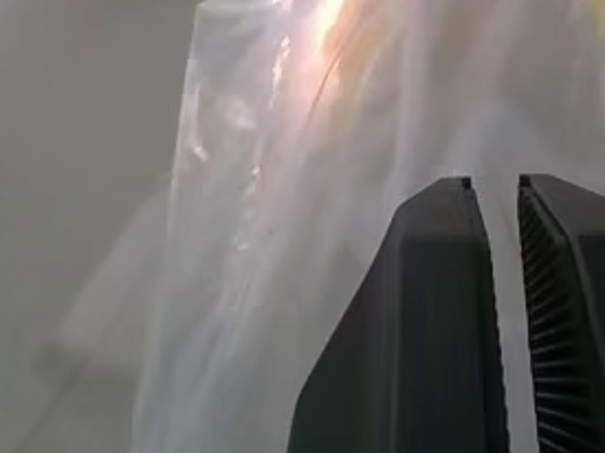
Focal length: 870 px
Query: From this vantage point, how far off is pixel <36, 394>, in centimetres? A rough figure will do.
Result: about 30 centimetres
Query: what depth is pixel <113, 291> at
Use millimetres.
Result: about 306 millimetres
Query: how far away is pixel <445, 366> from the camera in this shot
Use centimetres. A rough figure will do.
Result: about 7 centimetres
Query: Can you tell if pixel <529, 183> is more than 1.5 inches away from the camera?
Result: yes
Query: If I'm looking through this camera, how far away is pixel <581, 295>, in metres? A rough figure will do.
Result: about 0.07 metres
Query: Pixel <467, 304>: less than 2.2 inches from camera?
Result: no
